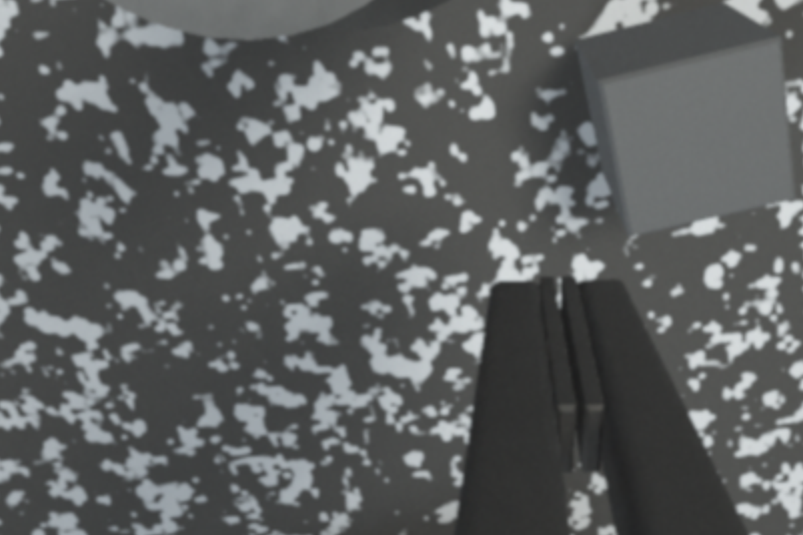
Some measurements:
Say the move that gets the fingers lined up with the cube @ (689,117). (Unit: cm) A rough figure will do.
right 3; up 1
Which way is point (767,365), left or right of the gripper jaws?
right
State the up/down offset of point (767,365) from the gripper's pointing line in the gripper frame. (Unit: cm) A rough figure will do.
down 8
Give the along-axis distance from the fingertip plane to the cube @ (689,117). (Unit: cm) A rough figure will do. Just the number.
4
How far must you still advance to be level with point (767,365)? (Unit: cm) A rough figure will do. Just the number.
8
